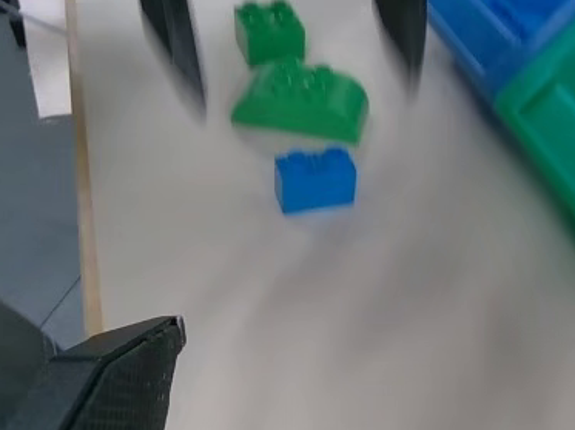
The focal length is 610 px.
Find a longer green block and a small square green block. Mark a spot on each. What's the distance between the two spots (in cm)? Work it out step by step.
Longer green block: pixel (299, 100), depth: about 28.0 cm
Small square green block: pixel (269, 30), depth: about 30.8 cm
Difference in the image plane: about 4.9 cm
Depth difference = 30.8 - 28.0 = 2.8 cm
Distance = sqrt(difference in the image plane^2 + depth difference^2) = sqrt(4.9^2 + 2.8^2) = 5.6 cm
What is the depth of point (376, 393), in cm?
20.8
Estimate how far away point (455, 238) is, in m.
0.26
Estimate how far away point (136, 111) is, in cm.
29.8
